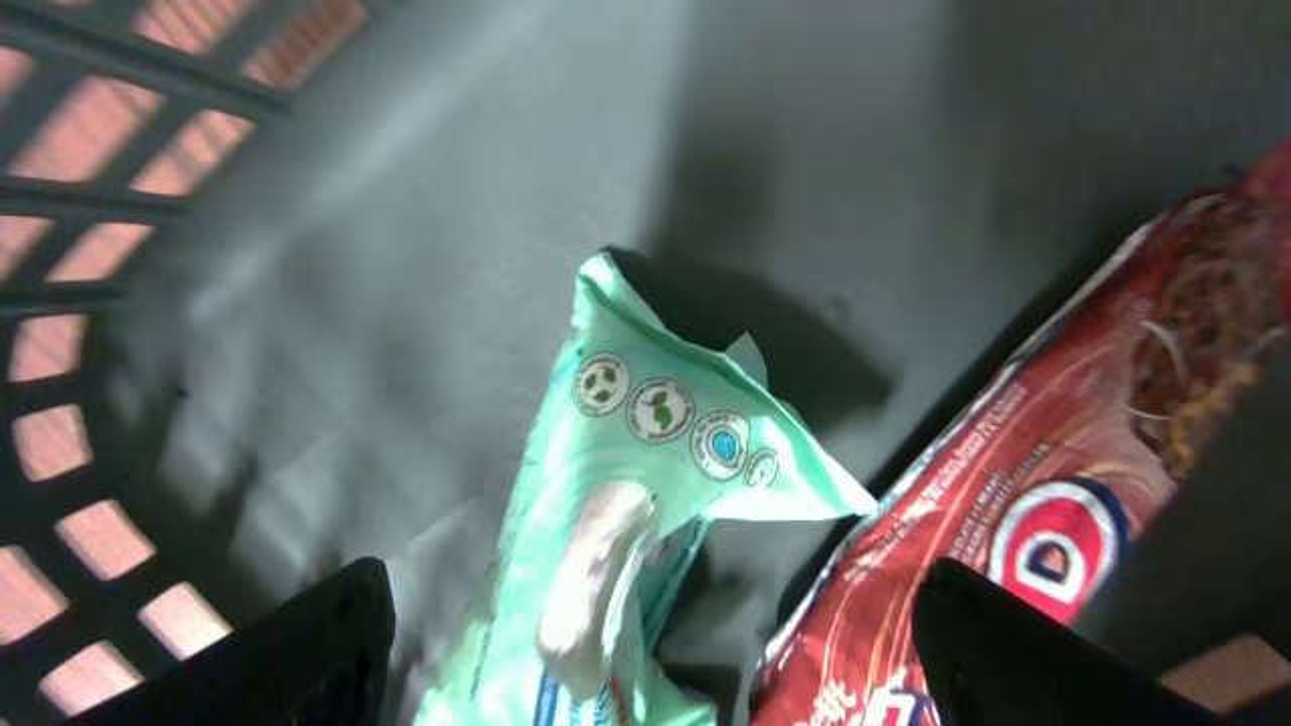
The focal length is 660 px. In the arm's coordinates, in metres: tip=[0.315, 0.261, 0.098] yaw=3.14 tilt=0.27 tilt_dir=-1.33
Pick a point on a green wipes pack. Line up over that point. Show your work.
Green wipes pack: pixel (666, 450)
Spot straight below the gripper: (659, 494)
Offset right in the picture ≈ 0.002 m
Offset up in the picture ≈ 0.008 m
Picture right, in the arm's axes = (cos(yaw), sin(yaw)) = (cos(3.14), sin(3.14)) = (-1.000, 0.002)
Picture up, in the arm's axes = (-sin(yaw), cos(yaw)) = (-0.002, -1.000)
Move = offset right × picture right + offset up × picture up = 0.002 × (-1.000, 0.002) + 0.008 × (-0.002, -1.000) = (-0.002, -0.008) m
Goal = tip + move = (0.315, 0.261) + (-0.002, -0.008) = (0.313, 0.253) m
Distance to move = √((-0.002)² + (-0.008)²) = 0.008 m
Lined up to begin with (within 0.02 m)? 0.008 < 0.02, so yes
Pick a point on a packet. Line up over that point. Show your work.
Packet: pixel (1041, 482)
Spot straight below the gripper: (659, 494)
Offset right in the picture ≈ 0.081 m
Offset up in the picture ≈ 0.000 m
Picture right, in the arm's axes = (cos(yaw), sin(yaw)) = (cos(3.14), sin(3.14)) = (-1.000, 0.002)
Picture up, in the arm's axes = (-sin(yaw), cos(yaw)) = (-0.002, -1.000)
Move = offset right × picture right + offset up × picture up = 0.081 × (-1.000, 0.002) + 0.000 × (-0.002, -1.000) = (-0.081, 0.000) m
Goal = tip + move = (0.315, 0.261) + (-0.081, 0.000) = (0.234, 0.261) m
Distance to move = √((-0.081)² + 0.000²) = 0.081 m
Lined up to begin with (within 0.02 m)? 0.081 ≥ 0.02, so no
